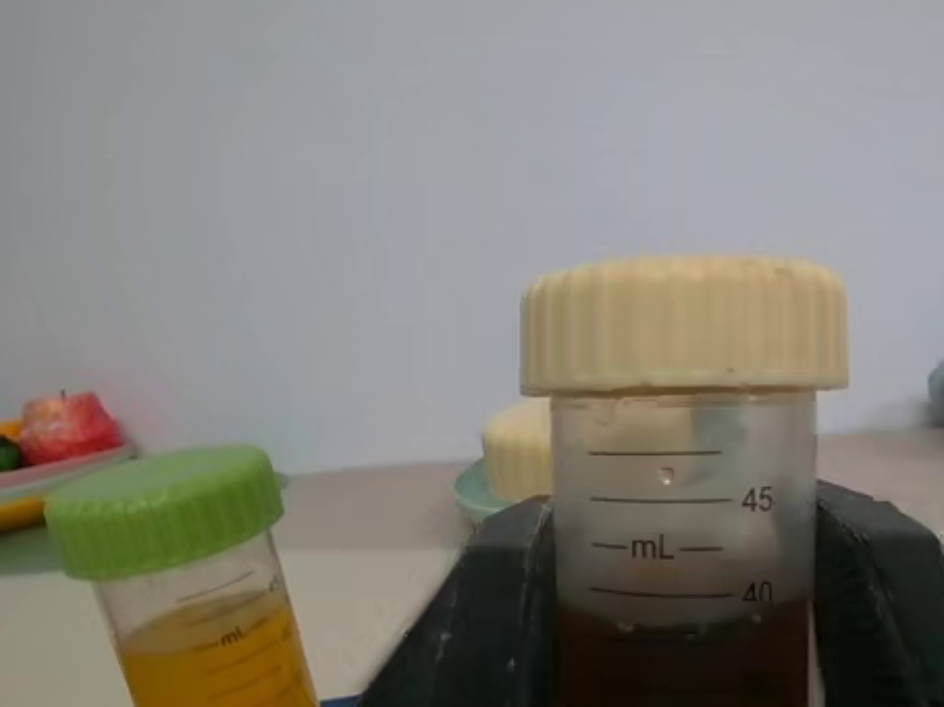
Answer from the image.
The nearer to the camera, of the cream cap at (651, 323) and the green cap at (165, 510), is the cream cap.
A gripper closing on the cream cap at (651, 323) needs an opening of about 1.3 centimetres.
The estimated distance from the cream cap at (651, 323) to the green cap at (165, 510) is 8.7 centimetres.
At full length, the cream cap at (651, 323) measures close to 3.3 centimetres.
